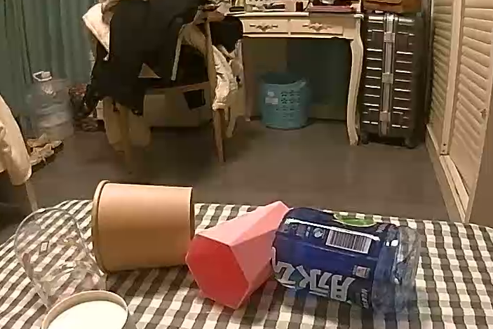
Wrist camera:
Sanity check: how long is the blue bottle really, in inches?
4.4

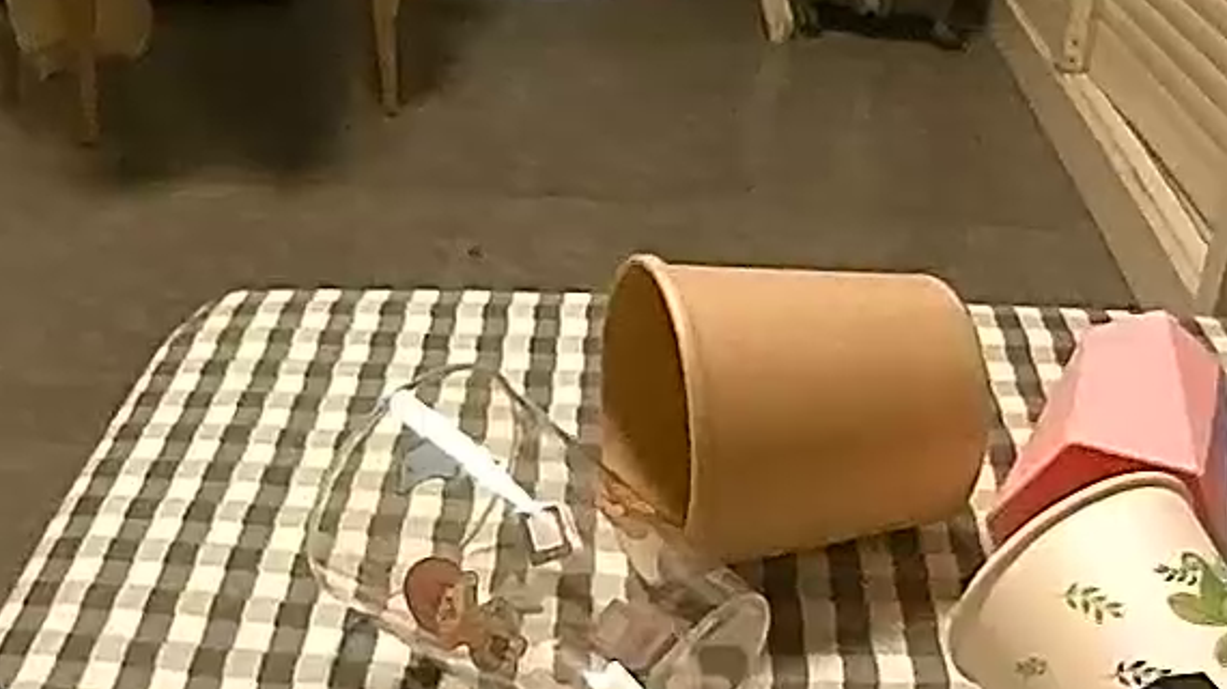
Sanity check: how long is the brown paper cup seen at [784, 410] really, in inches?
4.4

